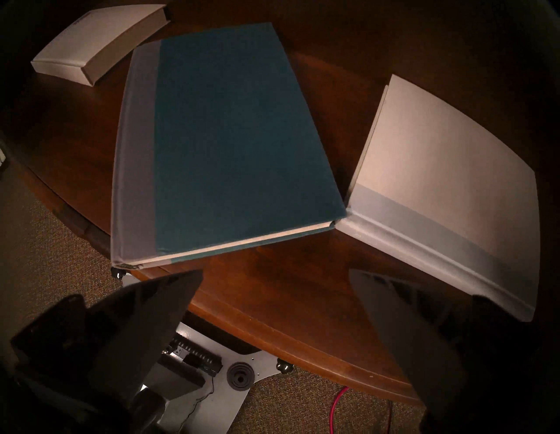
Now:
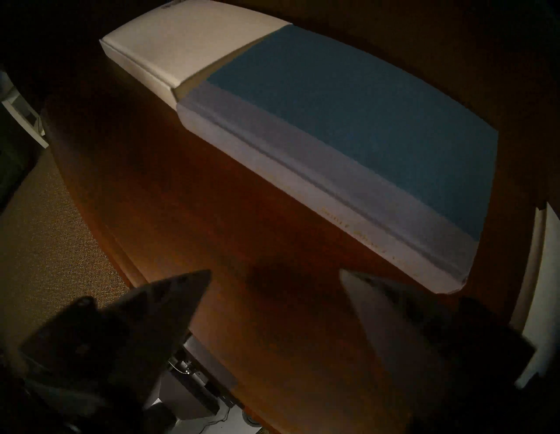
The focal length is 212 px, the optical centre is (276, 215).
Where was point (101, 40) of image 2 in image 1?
[31, 61]
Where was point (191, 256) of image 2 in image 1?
[90, 167]
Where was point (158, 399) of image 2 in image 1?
[144, 385]
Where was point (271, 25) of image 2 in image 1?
[147, 10]
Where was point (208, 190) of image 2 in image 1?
[101, 124]
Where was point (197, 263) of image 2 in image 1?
[94, 170]
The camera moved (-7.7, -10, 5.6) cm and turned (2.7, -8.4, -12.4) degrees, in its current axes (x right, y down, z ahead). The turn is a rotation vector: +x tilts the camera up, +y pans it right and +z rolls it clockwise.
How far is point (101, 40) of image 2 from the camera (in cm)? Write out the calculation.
In image 1: (31, 61)
Lens distortion: too large to triangulate
Depth by eye ≈ 22.8 cm
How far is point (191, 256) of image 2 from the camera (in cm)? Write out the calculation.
In image 1: (90, 167)
Lens distortion: too large to triangulate
Depth by eye ≈ 14.8 cm
